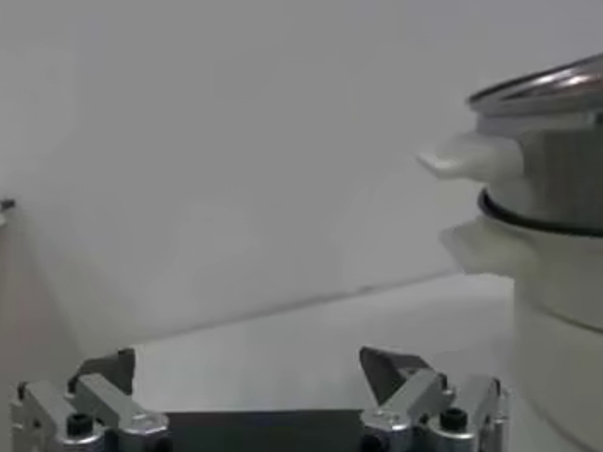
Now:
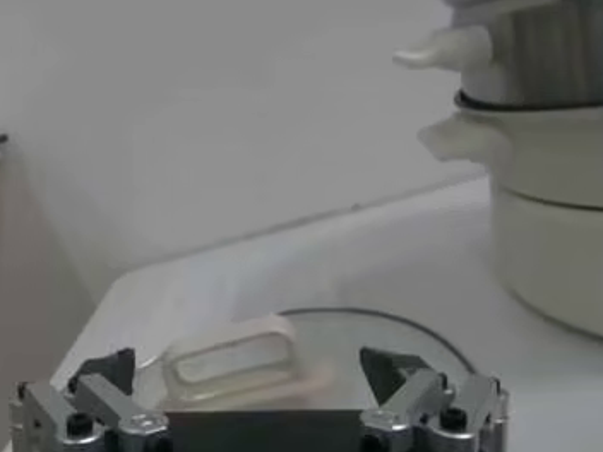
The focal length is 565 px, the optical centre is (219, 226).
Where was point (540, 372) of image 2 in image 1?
out of view
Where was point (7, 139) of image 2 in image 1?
[14, 205]
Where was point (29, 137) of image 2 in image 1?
[36, 204]
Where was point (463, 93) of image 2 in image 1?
[486, 196]
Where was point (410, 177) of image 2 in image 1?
[422, 260]
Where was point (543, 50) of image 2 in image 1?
[580, 174]
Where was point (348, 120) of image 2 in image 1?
[361, 201]
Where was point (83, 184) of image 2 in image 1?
[88, 253]
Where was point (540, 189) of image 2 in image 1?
[573, 311]
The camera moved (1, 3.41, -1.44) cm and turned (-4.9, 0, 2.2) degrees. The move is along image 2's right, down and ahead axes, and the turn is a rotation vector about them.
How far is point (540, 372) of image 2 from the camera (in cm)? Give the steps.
Match in image 1: out of view, so can't triangulate
Estimated depth: about 32.5 cm
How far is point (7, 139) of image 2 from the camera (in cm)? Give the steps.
Match in image 1: (14, 205)
Lens distortion: small
Corrected for the turn = (14, 205) rotated by (4.9, 0, -2.2) degrees = (11, 164)
Parallax in y = 164 - 139 = 25 px
Pixels from centre = 164 - 226 = -62 px
Depth = (focal length * move down - pixels from centre * move ahead) / parallax = (565 * 3.41 - (-62) * (-1.44)) / 25 = (1926.65 - 89.28) / 25 = 1837.37 / 25 = 73.5 cm
